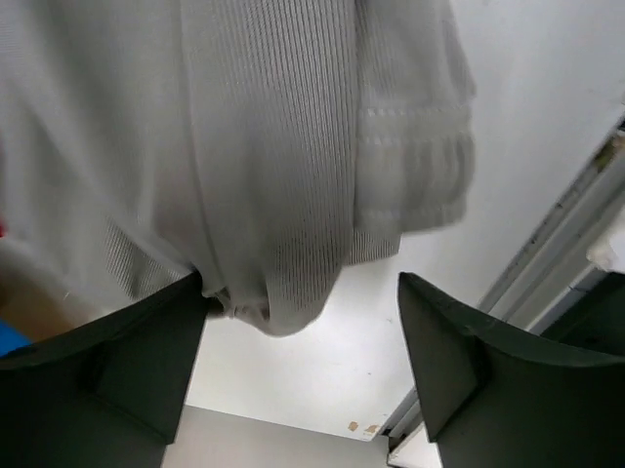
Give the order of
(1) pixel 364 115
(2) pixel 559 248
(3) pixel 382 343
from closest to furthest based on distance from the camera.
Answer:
(1) pixel 364 115
(2) pixel 559 248
(3) pixel 382 343

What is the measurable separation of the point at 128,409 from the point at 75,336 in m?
0.02

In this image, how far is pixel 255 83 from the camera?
0.318ft

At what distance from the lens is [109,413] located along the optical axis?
0.08m

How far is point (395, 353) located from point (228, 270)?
162 mm

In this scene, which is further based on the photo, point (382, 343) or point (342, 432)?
point (342, 432)

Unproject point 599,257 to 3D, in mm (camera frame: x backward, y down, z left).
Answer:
(-160, 8, -120)

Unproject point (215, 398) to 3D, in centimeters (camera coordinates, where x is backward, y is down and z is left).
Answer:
(-38.9, 16.3, 10.2)

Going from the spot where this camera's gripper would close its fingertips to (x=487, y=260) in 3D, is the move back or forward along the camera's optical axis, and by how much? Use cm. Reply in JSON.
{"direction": "forward", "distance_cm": 2.5}

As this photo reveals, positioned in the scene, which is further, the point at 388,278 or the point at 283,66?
the point at 388,278

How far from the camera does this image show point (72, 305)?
27.8 cm

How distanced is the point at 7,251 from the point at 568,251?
1.024ft

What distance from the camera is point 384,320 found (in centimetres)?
22.7

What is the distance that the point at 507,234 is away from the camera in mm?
161

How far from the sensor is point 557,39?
0.10 m

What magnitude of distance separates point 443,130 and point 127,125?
0.10 m

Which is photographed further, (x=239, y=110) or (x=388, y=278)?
(x=388, y=278)

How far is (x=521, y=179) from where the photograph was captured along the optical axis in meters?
0.14

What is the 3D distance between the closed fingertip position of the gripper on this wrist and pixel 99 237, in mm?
87

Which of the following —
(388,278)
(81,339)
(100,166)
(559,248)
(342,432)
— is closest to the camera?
(81,339)

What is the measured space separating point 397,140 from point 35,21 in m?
0.11

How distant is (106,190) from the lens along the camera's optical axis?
0.14 m

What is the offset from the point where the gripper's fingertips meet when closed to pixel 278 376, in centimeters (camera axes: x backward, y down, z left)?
(-17.0, 9.9, 2.5)

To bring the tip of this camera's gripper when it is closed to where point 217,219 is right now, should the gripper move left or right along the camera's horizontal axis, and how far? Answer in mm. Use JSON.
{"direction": "left", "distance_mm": 25}

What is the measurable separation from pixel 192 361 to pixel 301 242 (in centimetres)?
5.7

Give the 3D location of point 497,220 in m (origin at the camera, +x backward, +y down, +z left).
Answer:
(-0.156, -0.008, -0.075)

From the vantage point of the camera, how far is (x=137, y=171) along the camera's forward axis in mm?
129
